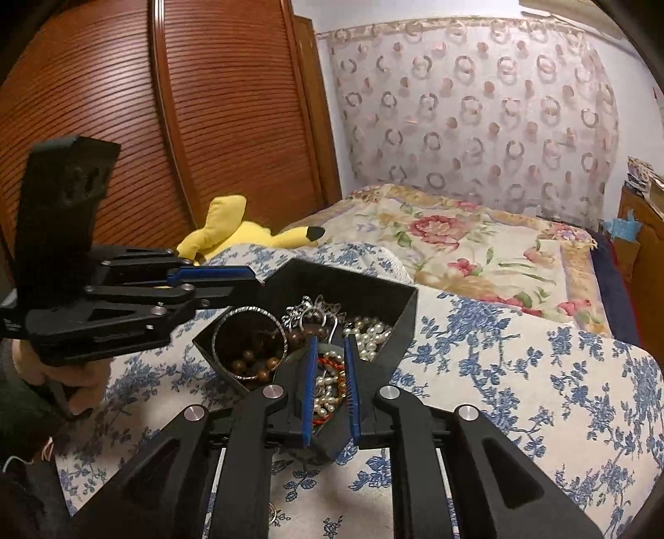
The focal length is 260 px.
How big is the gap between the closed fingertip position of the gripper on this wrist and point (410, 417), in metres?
0.068

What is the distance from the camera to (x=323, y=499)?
0.116 m

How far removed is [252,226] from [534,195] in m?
1.879

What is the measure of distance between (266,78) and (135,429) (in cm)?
125.9

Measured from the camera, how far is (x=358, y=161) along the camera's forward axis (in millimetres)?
2102

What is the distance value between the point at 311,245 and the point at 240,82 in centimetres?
77.3

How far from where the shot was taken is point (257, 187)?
3.351 ft

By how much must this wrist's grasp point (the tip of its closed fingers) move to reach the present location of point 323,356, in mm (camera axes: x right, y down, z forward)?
(-7, 26, 73)

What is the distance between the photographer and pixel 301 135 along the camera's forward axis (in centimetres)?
114.0

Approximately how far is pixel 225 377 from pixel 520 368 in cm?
23.4

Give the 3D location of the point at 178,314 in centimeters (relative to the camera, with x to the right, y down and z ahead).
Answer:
(-7.4, 1.7, 10.8)

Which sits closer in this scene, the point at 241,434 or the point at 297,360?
the point at 241,434

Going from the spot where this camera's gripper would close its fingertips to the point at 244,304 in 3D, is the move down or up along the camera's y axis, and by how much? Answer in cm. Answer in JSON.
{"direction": "up", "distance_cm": 2.1}

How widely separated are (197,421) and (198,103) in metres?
1.020

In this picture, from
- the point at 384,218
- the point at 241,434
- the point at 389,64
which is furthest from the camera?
the point at 389,64

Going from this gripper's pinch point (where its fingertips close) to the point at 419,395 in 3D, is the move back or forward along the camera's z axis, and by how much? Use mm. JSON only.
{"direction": "forward", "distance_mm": 37}

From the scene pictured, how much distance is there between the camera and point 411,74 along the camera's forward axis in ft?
4.543

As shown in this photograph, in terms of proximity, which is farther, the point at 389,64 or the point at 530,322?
the point at 389,64

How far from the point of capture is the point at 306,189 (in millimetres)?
1273

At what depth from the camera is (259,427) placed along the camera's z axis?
62 millimetres

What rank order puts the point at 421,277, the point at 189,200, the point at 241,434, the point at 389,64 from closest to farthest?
the point at 241,434, the point at 421,277, the point at 189,200, the point at 389,64

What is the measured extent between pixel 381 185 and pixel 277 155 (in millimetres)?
601

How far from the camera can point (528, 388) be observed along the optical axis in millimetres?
140

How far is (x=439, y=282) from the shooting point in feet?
2.233

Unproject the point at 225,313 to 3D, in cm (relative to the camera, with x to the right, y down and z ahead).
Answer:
(-8.6, 2.8, 19.6)

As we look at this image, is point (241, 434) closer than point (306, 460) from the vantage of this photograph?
Yes

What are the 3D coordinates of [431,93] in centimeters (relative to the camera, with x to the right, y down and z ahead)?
(74.3, -137.1, 140.0)
